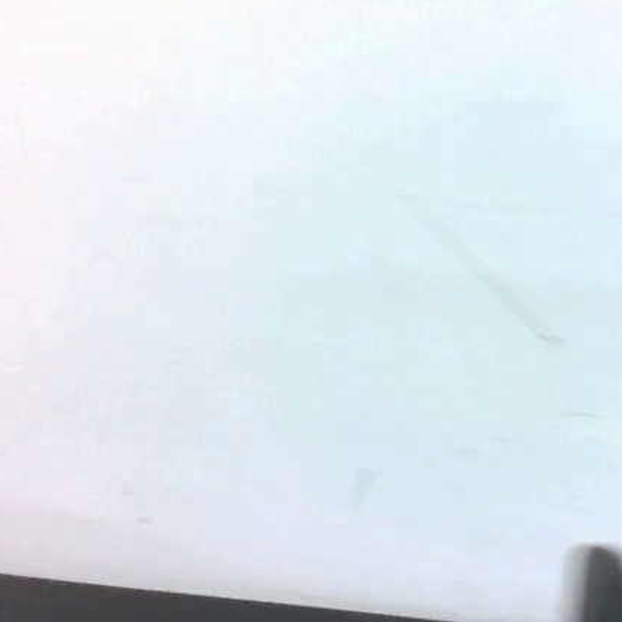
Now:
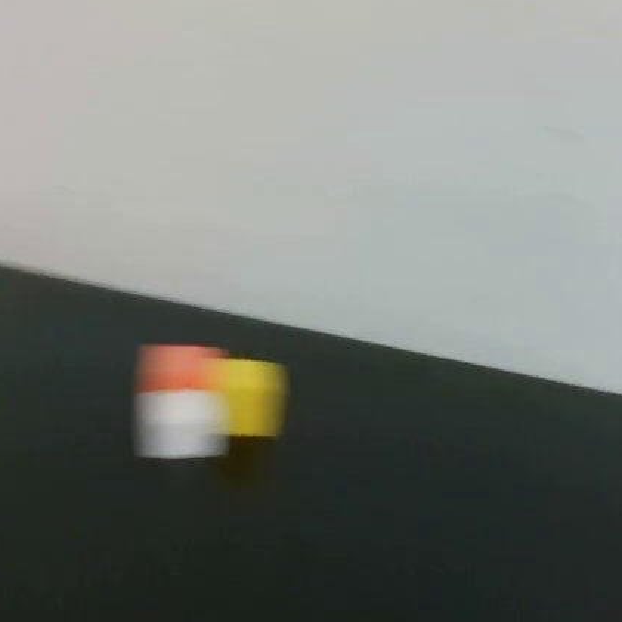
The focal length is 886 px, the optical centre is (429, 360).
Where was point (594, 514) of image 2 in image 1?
out of view
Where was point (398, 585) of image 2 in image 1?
out of view
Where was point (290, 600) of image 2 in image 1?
out of view
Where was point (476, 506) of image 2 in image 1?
out of view
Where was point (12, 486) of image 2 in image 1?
out of view
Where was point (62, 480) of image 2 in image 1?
out of view
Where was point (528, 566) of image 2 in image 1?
out of view
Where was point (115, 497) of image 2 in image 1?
out of view
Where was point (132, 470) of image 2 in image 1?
out of view
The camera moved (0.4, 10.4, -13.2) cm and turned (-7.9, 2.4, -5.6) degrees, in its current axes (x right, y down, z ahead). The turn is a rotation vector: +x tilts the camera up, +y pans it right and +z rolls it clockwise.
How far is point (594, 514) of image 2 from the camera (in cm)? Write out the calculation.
Match in image 1: out of view, so can't triangulate
Depth by eye ≈ 47.8 cm
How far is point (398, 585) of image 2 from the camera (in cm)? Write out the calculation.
Match in image 1: out of view, so can't triangulate
Depth by eye ≈ 39.8 cm
